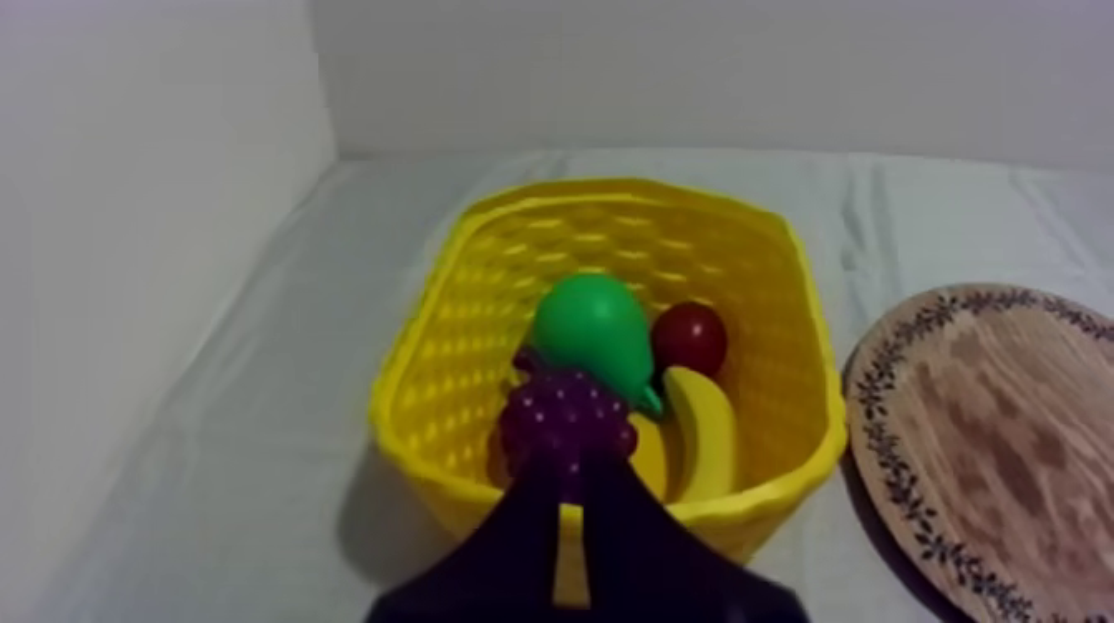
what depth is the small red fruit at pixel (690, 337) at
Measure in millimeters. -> 376
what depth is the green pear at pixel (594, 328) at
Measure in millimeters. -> 365
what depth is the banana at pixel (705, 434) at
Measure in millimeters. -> 326
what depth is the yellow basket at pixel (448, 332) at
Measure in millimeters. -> 339
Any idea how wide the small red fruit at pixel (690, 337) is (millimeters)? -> 46
